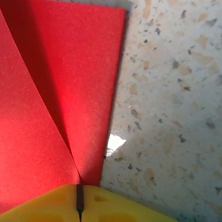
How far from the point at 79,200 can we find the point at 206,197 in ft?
0.114

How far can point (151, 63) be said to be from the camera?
0.069 meters

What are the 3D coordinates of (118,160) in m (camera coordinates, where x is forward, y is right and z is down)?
(0.083, 0.002, 0.016)

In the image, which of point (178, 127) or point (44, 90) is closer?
point (178, 127)

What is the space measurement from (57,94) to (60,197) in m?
0.034

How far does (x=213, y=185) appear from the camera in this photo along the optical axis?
67 millimetres

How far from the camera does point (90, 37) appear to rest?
0.075 metres

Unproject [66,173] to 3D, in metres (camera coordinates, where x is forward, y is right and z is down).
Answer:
(0.094, -0.017, 0.023)

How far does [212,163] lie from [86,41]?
4.8cm

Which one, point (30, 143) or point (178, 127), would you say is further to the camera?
point (30, 143)

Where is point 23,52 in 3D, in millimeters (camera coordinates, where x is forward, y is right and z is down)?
(91, -33, -22)

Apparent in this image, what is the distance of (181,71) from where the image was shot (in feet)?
0.213

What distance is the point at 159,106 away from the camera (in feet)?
0.231

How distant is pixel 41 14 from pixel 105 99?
3.7 cm

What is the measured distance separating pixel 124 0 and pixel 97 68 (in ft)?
0.066

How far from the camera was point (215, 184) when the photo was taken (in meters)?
0.067

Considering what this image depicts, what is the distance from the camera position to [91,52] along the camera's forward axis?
7.6 cm

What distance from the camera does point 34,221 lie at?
6.8cm

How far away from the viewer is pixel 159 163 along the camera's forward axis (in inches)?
2.92
